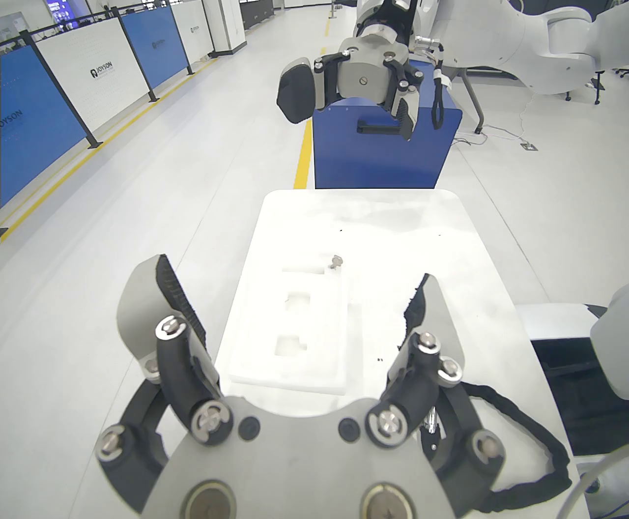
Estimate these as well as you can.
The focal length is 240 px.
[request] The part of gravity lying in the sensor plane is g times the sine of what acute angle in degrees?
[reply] 40 degrees.
